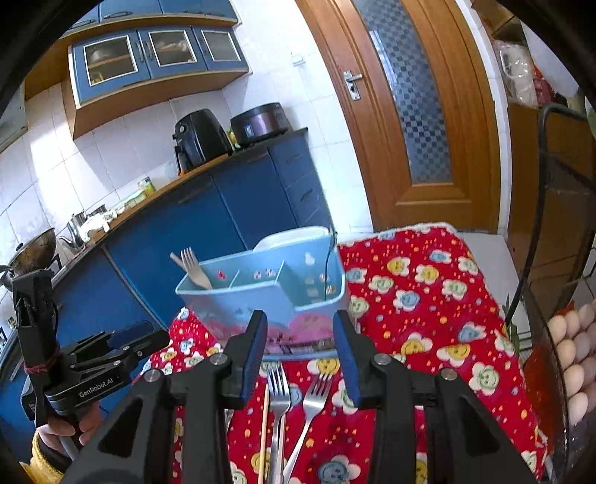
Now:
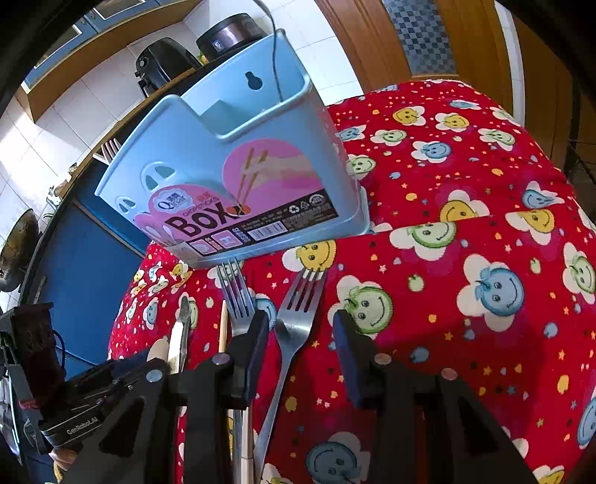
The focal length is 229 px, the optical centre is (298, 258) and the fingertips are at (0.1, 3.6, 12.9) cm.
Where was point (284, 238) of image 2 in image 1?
[310, 354]
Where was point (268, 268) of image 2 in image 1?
[297, 370]
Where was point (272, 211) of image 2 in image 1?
[309, 342]
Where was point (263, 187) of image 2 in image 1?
[309, 331]
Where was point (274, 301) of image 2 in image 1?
[301, 389]
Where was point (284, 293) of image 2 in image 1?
[307, 385]
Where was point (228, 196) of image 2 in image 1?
[288, 332]
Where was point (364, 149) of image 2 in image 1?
[363, 293]
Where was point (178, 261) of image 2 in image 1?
[213, 344]
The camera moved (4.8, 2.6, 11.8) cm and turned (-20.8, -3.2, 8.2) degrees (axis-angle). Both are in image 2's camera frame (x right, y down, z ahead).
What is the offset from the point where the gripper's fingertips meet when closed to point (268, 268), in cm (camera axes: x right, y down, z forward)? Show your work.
Match in image 1: (297, 370)
Lens distortion: small
With the camera's turn undone = (297, 370) rotated by (20.8, 3.2, -8.2) degrees = (318, 278)
Disparity in x = 318 − 268 = 50 px
Pixels from centre = 318 − 298 = 20 px
Depth = (focal length × move right − pixels from centre × move ahead) / disparity = (229 × 4.8 − 20 × 11.8) / 50 = (1099.2 − 236) / 50 = 863.2 / 50 = 17.3 cm
Right of the camera = (x − centre x) × depth / focal length = (268 − 298) × 17.3 / 229 = -2.3 cm
Down from the camera = (y − centre y) × depth / focal length = (268 − 258) × 17.3 / 229 = 0.8 cm
Offset = (right, down, depth) − fingertips = (-2.3, 0.8, 17.3) − (0.1, 3.6, 12.9) = (-2.4, -2.8, 4.4) cm
Would the fingertips close on that exact spot? no
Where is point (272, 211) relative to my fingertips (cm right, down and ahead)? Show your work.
Match in image 1: (309, 342)
Lens distortion: small
With the camera's turn undone = (309, 342) rotated by (20.8, 3.2, -8.2) degrees = (326, 253)
Disparity in x = 326 − 272 = 54 px
Pixels from centre = 326 − 298 = 28 px
Depth = (focal length × move right − pixels from centre × move ahead) / disparity = (229 × 4.8 − 28 × 11.8) / 54 = (1099.2 − 330.4) / 54 = 768.8 / 54 = 14.2 cm
Right of the camera = (x − centre x) × depth / focal length = (272 − 298) × 14.2 / 229 = -1.6 cm
Down from the camera = (y − centre y) × depth / focal length = (211 − 258) × 14.2 / 229 = -2.9 cm
Offset = (right, down, depth) − fingertips = (-1.6, -2.9, 14.2) − (0.1, 3.6, 12.9) = (-1.7, -6.5, 1.3) cm
Would the fingertips close on that exact spot? no
